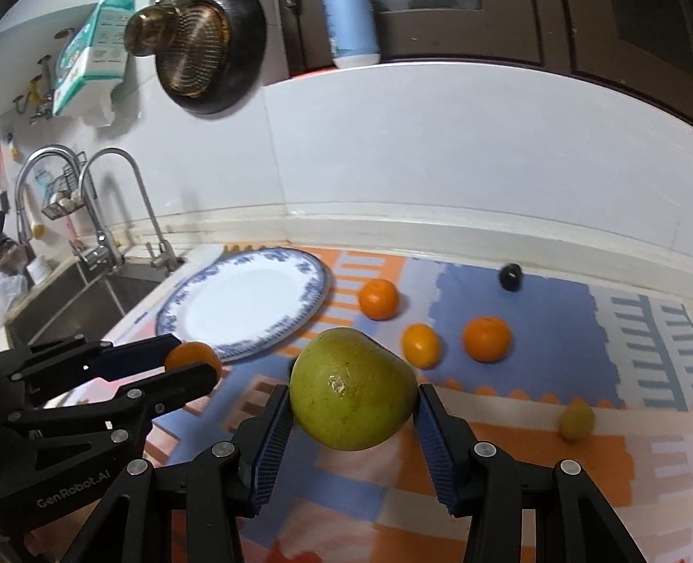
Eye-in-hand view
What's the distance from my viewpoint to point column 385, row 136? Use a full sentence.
The distance from the camera to point column 385, row 136 is 13.4 in.
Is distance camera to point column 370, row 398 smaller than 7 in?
Yes
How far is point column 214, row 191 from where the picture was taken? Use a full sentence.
Point column 214, row 191 lies at roughly 19.0 in from the camera.
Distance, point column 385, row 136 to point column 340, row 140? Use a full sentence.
Taking depth into account, point column 385, row 136 and point column 340, row 140 are 2.3 in apart.
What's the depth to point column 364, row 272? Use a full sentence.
In camera coordinates, point column 364, row 272 has a depth of 14.3 in.
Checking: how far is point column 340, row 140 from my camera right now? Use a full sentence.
Measured from the camera, point column 340, row 140 is 14.3 in away.
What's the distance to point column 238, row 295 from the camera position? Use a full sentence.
From the viewpoint of this photo, point column 238, row 295 is 14.1 in away.
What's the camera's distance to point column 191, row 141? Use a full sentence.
Point column 191, row 141 has a depth from the camera of 17.2 in.
